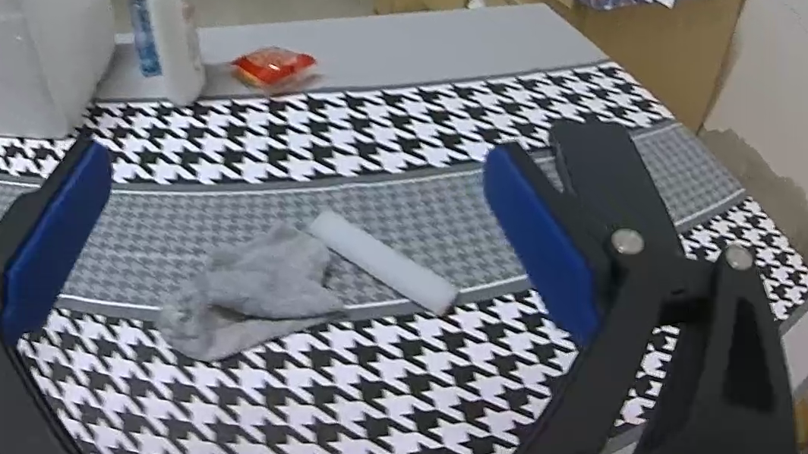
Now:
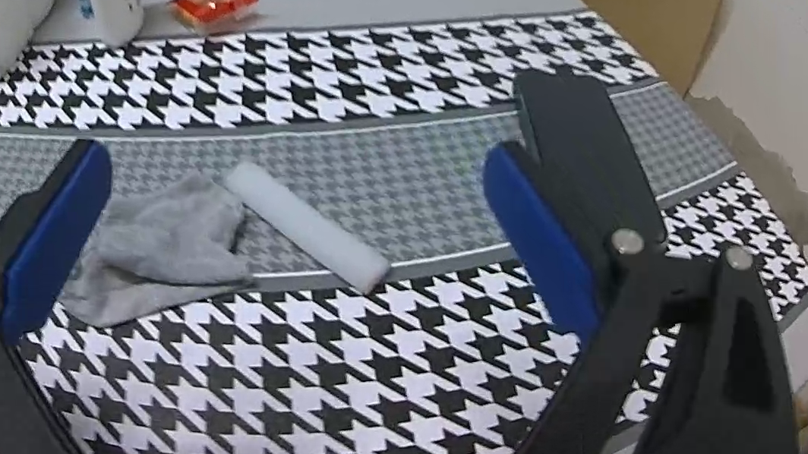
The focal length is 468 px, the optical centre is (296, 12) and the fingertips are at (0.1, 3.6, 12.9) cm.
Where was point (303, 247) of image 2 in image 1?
[383, 281]
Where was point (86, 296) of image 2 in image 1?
[196, 335]
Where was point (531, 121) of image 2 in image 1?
[565, 165]
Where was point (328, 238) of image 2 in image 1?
[404, 272]
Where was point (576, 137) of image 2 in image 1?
[605, 176]
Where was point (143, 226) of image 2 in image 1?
[245, 271]
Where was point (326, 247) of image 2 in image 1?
[403, 279]
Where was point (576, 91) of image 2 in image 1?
[602, 135]
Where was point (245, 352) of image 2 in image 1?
[343, 372]
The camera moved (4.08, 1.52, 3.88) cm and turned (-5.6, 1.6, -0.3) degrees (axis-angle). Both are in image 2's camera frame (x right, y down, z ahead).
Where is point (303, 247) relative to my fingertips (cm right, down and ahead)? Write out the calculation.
Match in image 1: (383, 281)
Lens distortion: too large to triangulate
Depth ≈ 21.7 cm
Right of the camera ≈ 0.3 cm
Down from the camera ≈ 12.0 cm
Offset = (right, down, depth) - fingertips = (0.3, 12.0, 21.7) - (0.1, 3.6, 12.9) = (0.2, 8.4, 8.8) cm
Between the fingers? no
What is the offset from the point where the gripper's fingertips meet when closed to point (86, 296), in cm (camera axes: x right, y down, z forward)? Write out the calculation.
Match in image 1: (196, 335)
Lens distortion: too large to triangulate
Depth ≈ 17.6 cm
Right of the camera ≈ -10.1 cm
Down from the camera ≈ 13.6 cm
Offset = (right, down, depth) - fingertips = (-10.1, 13.6, 17.6) - (0.1, 3.6, 12.9) = (-10.2, 10.0, 4.7) cm
Between the fingers? no
